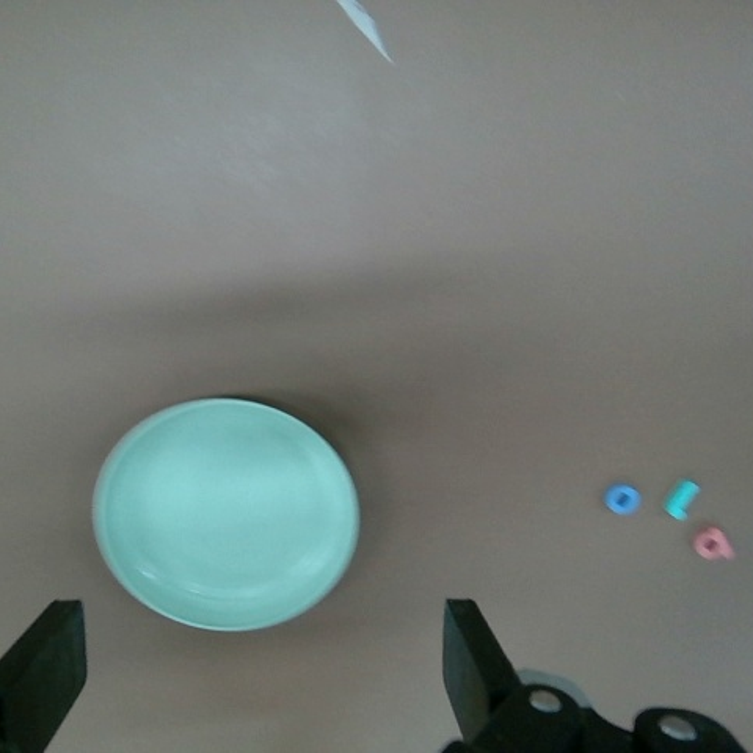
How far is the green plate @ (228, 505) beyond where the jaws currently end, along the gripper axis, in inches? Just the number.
12.6

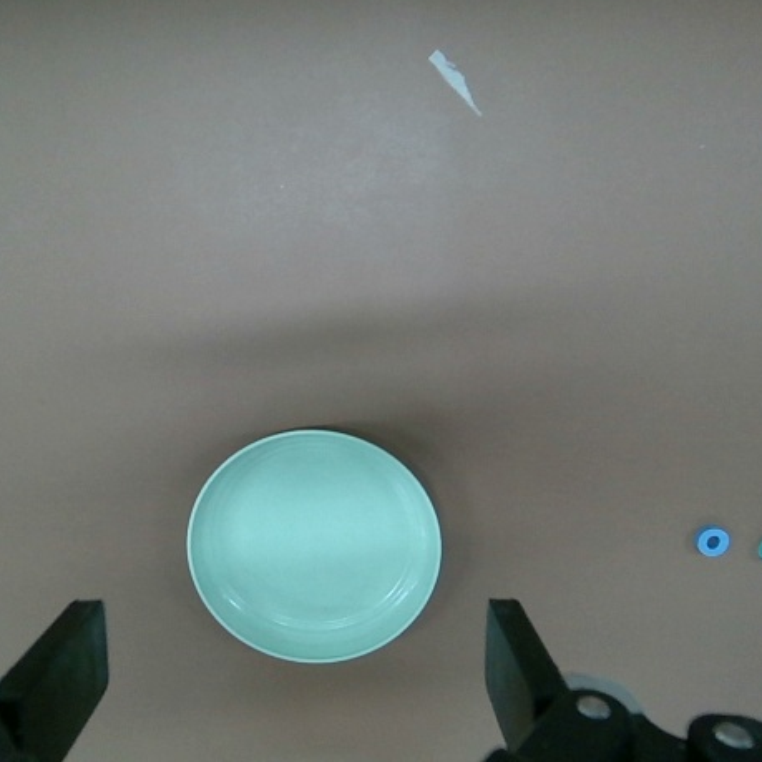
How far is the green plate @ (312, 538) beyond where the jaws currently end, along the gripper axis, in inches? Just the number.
13.9

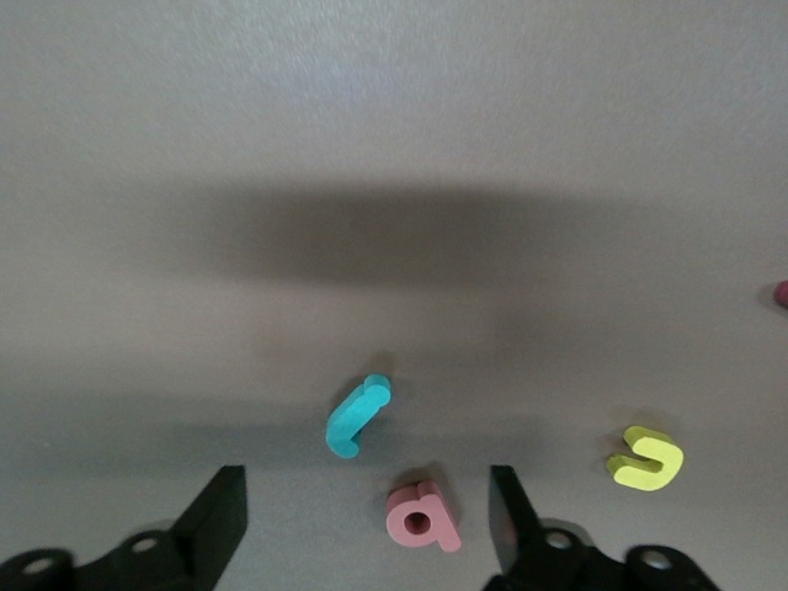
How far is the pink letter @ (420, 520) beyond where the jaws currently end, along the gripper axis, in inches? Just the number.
1.0

